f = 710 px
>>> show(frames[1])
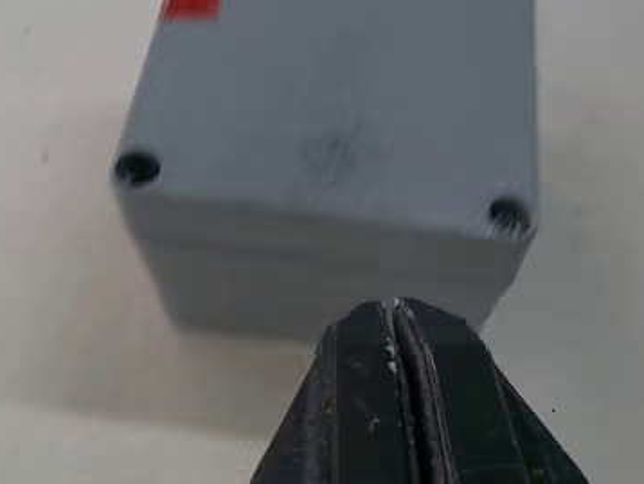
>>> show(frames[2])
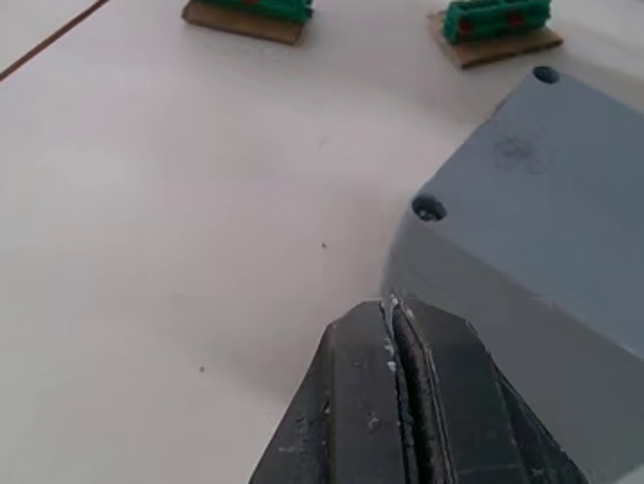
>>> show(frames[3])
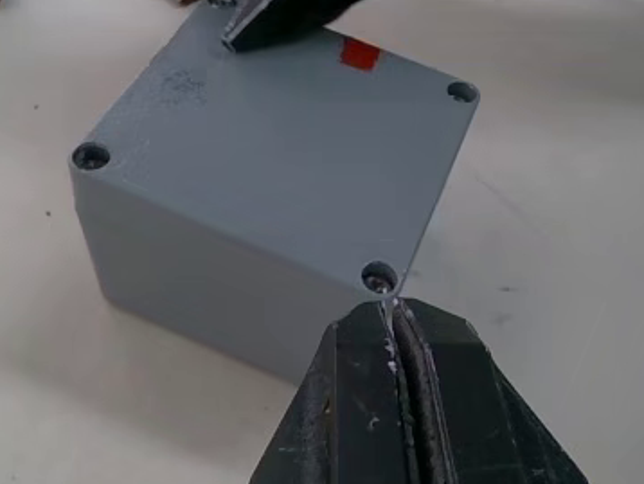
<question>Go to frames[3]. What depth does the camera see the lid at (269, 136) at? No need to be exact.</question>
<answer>6 inches</answer>
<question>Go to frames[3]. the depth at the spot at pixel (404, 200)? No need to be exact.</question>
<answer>6 inches</answer>
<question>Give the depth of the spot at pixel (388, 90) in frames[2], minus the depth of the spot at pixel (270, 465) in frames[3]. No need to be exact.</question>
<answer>8 inches</answer>
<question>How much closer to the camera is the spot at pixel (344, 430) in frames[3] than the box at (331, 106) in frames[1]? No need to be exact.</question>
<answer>2 inches</answer>
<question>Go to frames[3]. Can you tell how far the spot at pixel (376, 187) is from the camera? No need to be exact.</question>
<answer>6 inches</answer>
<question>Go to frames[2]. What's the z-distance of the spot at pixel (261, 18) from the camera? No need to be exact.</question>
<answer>10 inches</answer>
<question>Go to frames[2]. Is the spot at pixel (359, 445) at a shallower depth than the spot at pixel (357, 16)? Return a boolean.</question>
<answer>True</answer>
